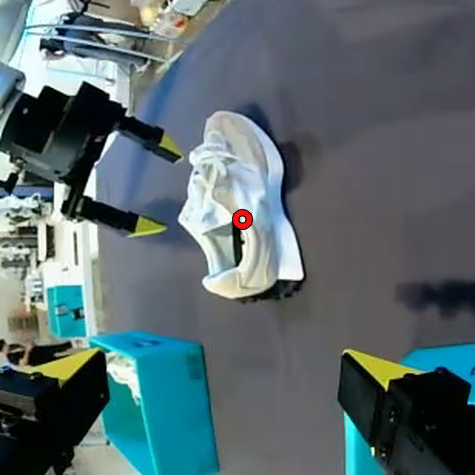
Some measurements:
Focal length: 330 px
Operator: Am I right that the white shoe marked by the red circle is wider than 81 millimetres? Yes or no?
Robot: yes
